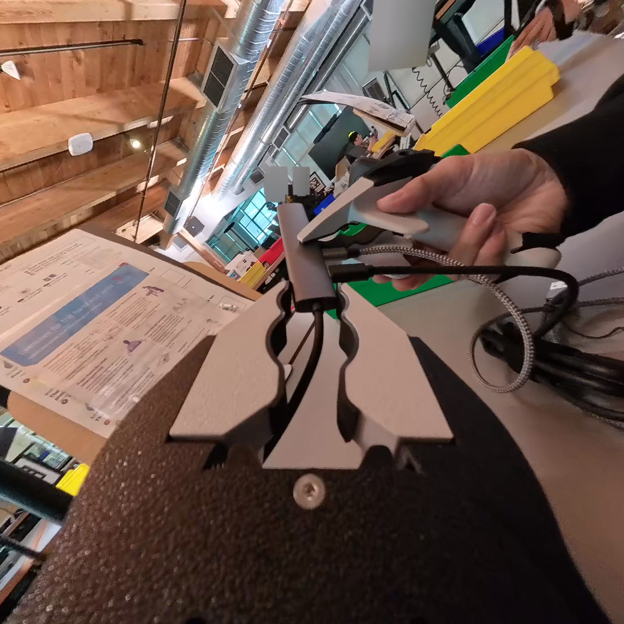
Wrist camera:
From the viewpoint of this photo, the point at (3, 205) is 318.8 centimeters away.
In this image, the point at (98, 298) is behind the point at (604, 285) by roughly 23.3 centimeters.
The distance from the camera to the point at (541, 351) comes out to 17.4 centimeters.
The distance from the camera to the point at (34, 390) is 33.2 centimeters.
